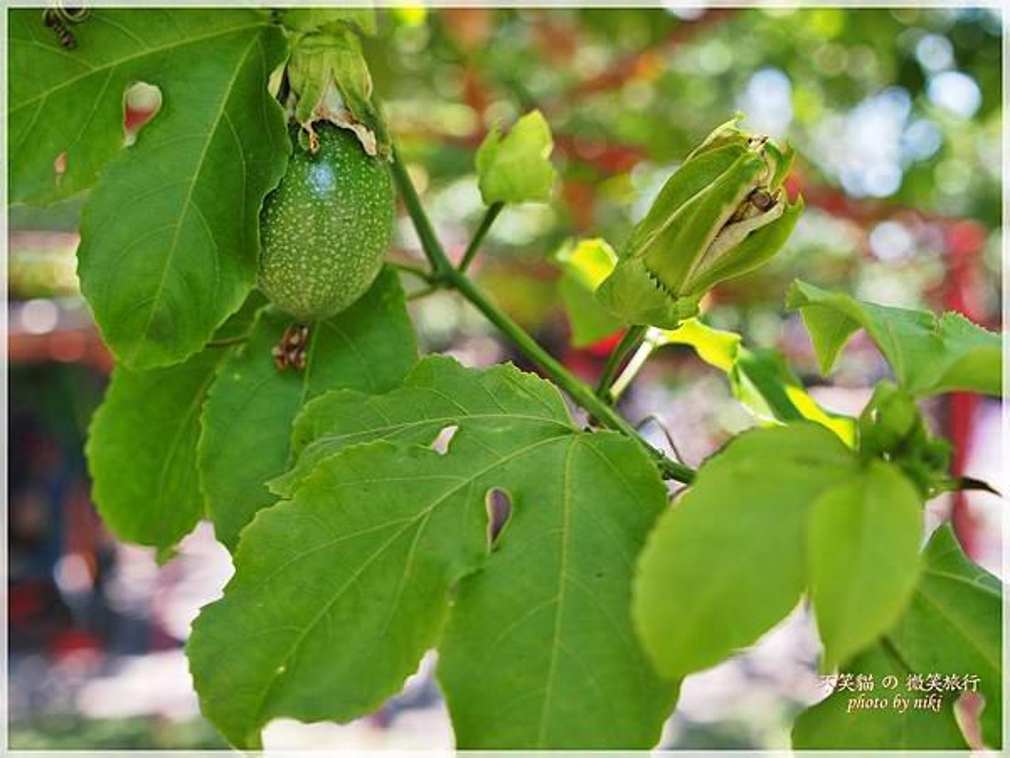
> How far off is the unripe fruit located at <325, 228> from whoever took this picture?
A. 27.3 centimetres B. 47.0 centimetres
B
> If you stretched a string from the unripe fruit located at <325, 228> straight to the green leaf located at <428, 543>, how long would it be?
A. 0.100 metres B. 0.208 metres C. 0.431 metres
A
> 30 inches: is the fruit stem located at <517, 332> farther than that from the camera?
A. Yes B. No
B
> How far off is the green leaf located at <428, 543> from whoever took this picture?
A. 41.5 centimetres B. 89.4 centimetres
A
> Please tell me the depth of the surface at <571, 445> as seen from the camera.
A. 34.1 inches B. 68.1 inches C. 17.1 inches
C
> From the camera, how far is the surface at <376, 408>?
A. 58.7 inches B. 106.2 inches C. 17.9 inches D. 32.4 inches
C
